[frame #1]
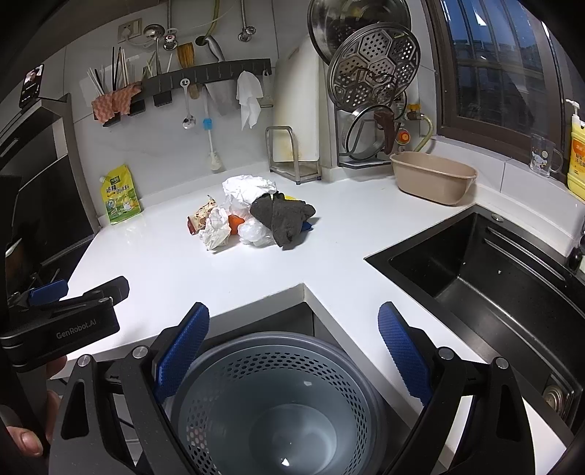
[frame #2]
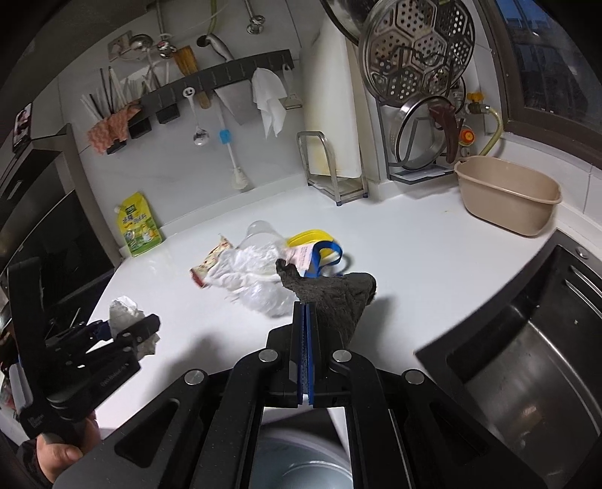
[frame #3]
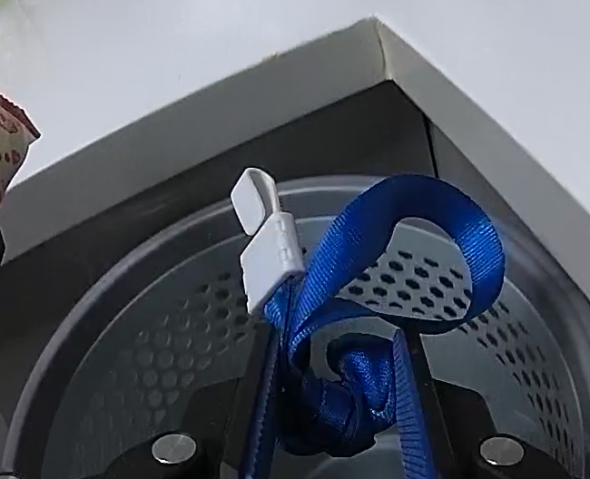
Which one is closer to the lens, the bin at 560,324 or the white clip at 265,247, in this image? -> the white clip
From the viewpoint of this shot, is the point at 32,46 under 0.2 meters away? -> nope
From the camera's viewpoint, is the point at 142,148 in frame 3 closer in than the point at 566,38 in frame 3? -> nope
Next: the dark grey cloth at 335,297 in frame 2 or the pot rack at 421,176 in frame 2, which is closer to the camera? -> the dark grey cloth
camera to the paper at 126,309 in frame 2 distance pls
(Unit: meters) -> 0.171 meters
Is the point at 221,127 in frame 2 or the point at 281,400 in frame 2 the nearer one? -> the point at 281,400 in frame 2
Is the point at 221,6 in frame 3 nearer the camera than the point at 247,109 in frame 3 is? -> nope
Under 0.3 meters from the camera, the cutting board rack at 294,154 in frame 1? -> nope
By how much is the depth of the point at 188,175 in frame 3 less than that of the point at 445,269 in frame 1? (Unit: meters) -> 0.157 meters
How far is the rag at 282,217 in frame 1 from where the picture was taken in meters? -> 0.336 meters
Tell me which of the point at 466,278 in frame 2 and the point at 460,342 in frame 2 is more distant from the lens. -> the point at 466,278 in frame 2
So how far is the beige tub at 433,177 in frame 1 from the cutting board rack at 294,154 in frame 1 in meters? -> 0.363 meters
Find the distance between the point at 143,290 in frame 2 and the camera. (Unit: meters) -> 0.411 meters
